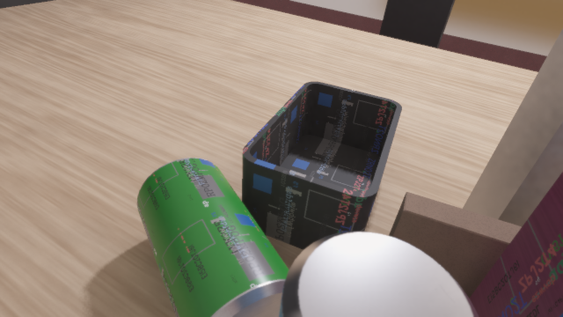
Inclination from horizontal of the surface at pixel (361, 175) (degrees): 0°
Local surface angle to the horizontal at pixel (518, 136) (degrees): 90°
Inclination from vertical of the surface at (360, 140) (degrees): 0°
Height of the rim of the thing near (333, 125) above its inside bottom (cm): 6 centimeters
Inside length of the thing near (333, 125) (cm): 15 centimeters
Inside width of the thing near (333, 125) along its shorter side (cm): 9 centimeters
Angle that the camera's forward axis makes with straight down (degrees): 54°
